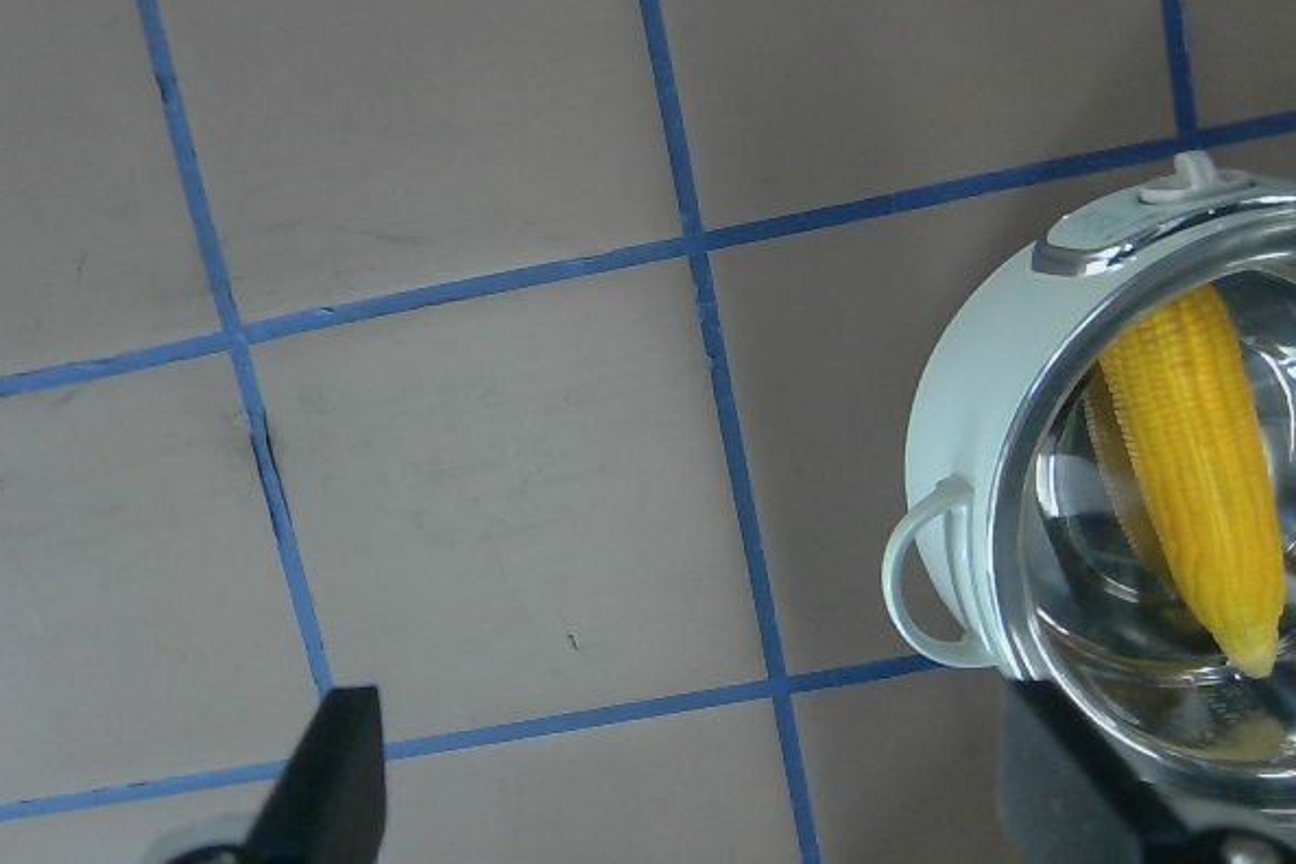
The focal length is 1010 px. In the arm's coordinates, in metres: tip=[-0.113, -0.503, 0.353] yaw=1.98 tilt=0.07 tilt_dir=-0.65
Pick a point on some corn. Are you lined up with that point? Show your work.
Corn: pixel (1177, 382)
Spot straight below the gripper: (668, 361)
Offset right in the image ≈ 0.204 m
Offset up in the image ≈ 0.006 m (measured parallel to the ground, though from here the point appears below the landing spot)
Image right, in the arm's axes = (cos(yaw), sin(yaw)) = (cos(1.98), sin(1.98)) = (-0.398, 0.917)
Image up, in the arm's axes = (-sin(yaw), cos(yaw)) = (-0.917, -0.398)
Move = offset right × image right + offset up × image up = 0.204 × (-0.398, 0.917) + 0.006 × (-0.917, -0.398) = (-0.087, 0.185) m
Target = tip + move = (-0.113, -0.503) + (-0.087, 0.185) = (-0.200, -0.318) m
Distance to move = √((-0.087)² + 0.185²) = 0.204 m
Lined up (within 0.02 m)? 0.204 ≥ 0.02, so no
